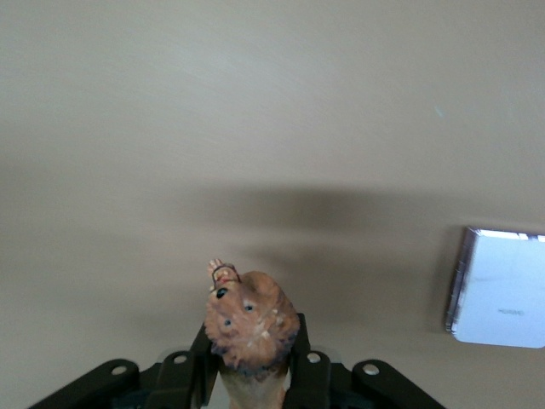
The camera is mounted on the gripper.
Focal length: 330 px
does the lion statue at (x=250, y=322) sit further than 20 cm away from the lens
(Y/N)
N
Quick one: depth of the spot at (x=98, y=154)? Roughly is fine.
25 cm
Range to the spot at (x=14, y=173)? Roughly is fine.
26 cm
